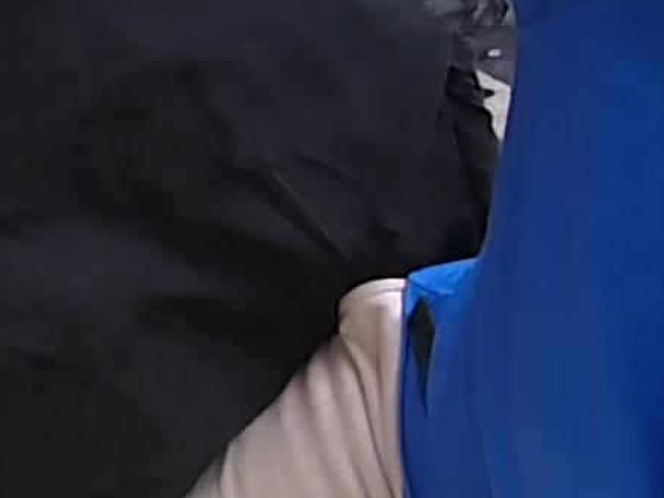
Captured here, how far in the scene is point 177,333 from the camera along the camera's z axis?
0.524 meters

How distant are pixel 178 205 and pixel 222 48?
0.327 feet

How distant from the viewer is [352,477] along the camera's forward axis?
55.6cm

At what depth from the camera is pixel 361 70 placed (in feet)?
1.827

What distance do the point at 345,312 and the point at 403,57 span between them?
0.167 m

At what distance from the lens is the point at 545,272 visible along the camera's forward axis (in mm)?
294

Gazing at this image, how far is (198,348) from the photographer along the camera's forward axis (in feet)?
1.742

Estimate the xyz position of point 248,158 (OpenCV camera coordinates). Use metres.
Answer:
(-0.053, -0.056, 0.530)

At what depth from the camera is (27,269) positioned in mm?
502

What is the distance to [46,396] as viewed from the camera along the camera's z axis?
0.496m

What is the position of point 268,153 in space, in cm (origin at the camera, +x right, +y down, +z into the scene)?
(-4.2, -5.9, 53.4)

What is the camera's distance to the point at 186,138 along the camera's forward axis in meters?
0.520

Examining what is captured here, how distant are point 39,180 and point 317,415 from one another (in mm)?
231

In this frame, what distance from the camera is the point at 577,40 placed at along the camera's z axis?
23.4cm

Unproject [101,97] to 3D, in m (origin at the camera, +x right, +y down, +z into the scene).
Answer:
(-0.142, -0.093, 0.514)

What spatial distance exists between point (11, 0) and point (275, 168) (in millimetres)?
204

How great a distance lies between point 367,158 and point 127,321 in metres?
0.180
